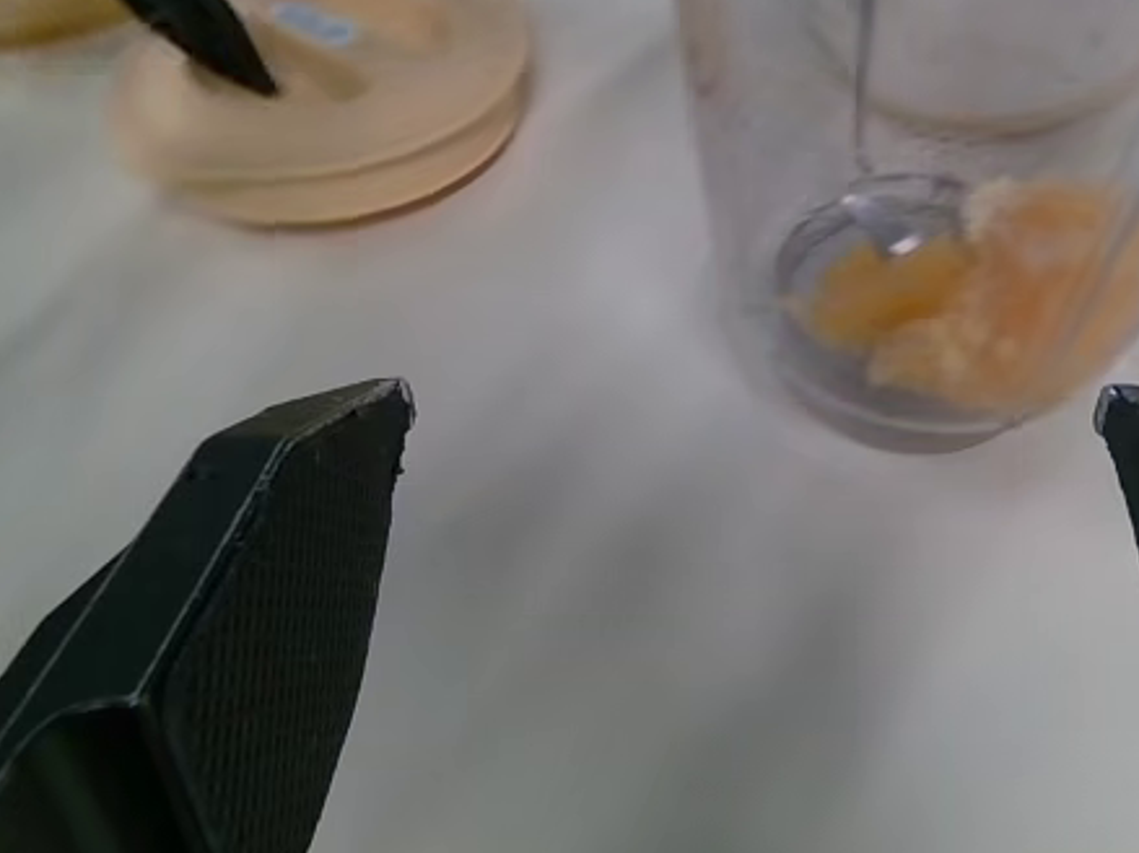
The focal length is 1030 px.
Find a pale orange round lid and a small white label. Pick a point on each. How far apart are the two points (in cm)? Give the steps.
Pale orange round lid: pixel (406, 68), depth ≈ 32.2 cm
Small white label: pixel (294, 16), depth ≈ 33.3 cm
Gap in the image plane ≈ 4.4 cm
Depth gap = 33.3 - 32.2 = 1.1 cm
Straight-line distance = sqrt(gap in the image plane^2 + depth gap^2) = sqrt(4.4^2 + 1.1^2) = 4.5 cm
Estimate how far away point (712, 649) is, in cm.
21.6
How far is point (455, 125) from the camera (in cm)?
30.8
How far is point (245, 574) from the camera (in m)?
0.07
